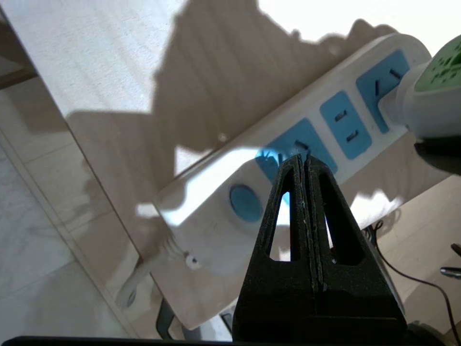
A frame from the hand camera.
Planning a pinch grasp on the blue button seen at (246, 203): how wide is it in cm?
approx. 1.4 centimeters

Give me a length estimate for the blue button seen at (246, 203). (Unit: cm)
approx. 2.1 centimeters

How far is the power strip seen at (329, 124) located from the blue button seen at (246, 203) in cm?
approx. 6.5 centimeters

